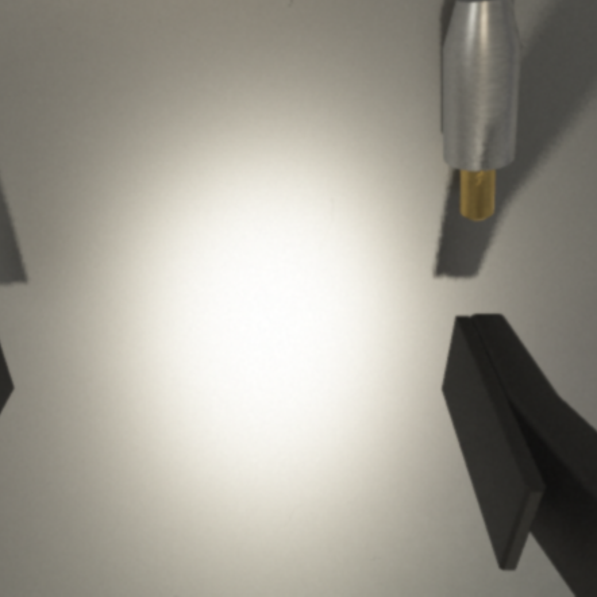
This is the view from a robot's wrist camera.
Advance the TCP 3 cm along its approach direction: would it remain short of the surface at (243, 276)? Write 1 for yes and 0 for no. 0
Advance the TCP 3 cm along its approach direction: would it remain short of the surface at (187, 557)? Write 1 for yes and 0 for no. 0
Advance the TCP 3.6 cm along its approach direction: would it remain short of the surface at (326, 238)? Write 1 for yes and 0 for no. 0
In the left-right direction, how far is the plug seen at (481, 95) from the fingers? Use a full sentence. To be in line with the plug seen at (481, 95), the fingertips should slide 3.9 cm right.
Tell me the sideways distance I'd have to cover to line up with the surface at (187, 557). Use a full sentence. Relative to the jaws, the side-to-side position of the surface at (187, 557) is 1.6 cm left.
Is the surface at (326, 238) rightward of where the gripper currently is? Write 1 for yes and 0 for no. 1
